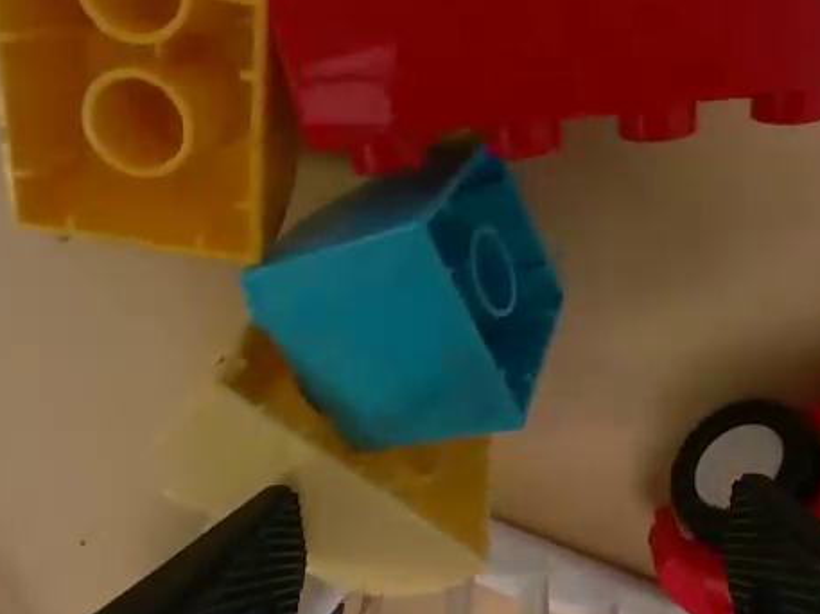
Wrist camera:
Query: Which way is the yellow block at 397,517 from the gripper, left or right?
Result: left
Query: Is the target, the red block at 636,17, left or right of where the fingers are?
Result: right
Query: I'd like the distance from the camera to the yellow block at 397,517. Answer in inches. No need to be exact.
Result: 4
